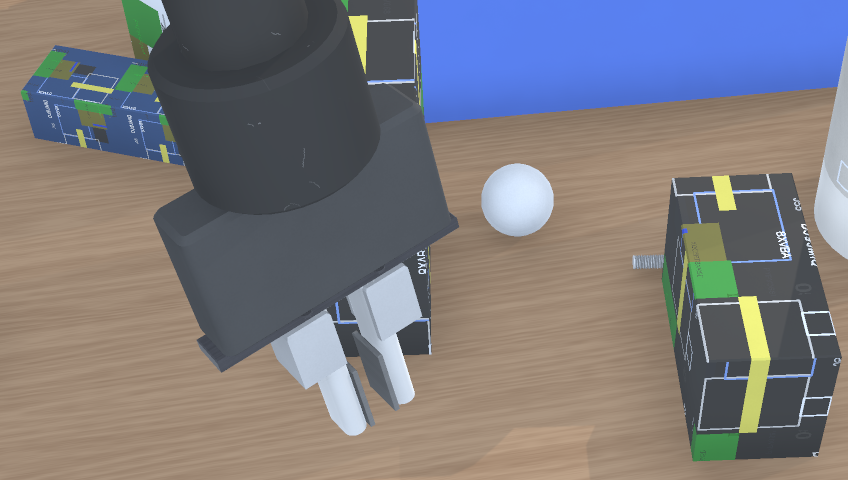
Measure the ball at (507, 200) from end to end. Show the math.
Actual span ~ 3.9 cm
Endpoints: (481, 200), (553, 200)
Span in pixels = 553 - 481 = 72 px
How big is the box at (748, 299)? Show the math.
Actual span ~ 14.0 cm
Endpoints: (727, 176), (775, 457)
Span in pixels = sqrt((775 - 727)**2 + (457 - 176)**2) = 285 px
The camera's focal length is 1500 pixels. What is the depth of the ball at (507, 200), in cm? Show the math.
Distance from the camera = focal length * actual span / span in pixels = 1500 * 3.9 / 72 = 81.2 cm
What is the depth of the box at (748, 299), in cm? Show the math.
Distance from the camera = focal length * actual span / span in pixels = 1500 * 14.0 / 285 = 73.7 cm
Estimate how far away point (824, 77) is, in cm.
90.2
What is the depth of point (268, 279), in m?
0.552
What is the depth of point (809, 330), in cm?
67.8
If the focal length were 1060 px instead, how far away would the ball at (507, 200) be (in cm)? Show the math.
Distance from the camera = focal length * actual span / span in pixels = 1060 * 3.9 / 72 = 57.4 cm
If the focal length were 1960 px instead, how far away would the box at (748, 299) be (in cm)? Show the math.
Distance from the camera = focal length * actual span / span in pixels = 1960 * 14.0 / 285 = 96.3 cm
